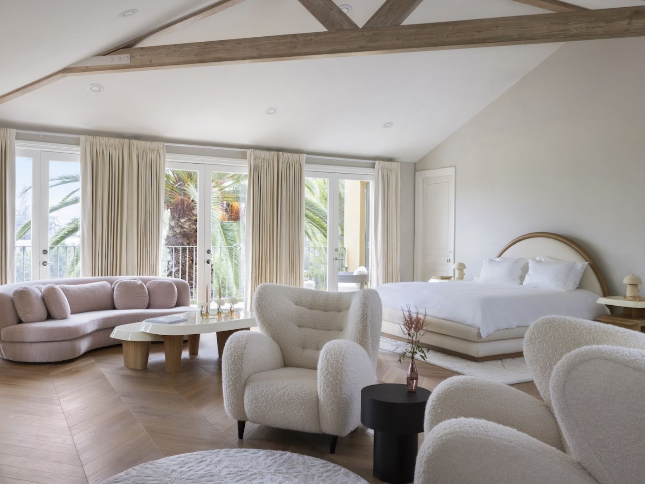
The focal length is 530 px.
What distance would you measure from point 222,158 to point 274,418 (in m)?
4.82

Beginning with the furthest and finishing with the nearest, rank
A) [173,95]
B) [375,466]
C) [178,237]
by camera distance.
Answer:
[178,237] → [173,95] → [375,466]

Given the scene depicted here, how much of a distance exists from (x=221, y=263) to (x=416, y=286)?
276cm

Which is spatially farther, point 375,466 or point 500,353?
point 500,353

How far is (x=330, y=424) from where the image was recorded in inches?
103

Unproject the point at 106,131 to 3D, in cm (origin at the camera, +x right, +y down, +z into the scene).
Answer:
(-258, -132, 621)

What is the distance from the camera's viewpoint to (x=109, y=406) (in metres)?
3.38

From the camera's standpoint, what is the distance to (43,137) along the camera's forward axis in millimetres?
5906

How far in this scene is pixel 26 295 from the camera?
4.52 m

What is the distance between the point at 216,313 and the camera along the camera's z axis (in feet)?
15.8

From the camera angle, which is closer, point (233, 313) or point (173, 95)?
point (233, 313)

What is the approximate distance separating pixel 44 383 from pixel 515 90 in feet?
20.6

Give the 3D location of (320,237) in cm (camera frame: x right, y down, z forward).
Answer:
(-3, -7, 792)

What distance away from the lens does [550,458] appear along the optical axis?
1.29 metres

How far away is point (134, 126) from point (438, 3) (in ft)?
12.0

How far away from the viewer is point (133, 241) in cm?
623

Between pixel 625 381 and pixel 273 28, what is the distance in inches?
190

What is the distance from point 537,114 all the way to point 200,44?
4.34 metres

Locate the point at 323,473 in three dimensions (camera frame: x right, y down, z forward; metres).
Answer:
(0.00, 1.07, 2.43)

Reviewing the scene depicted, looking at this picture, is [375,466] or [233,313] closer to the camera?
[375,466]

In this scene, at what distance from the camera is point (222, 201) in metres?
7.10

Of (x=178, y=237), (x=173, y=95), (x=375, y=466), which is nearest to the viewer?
(x=375, y=466)

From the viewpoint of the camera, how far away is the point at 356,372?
108 inches
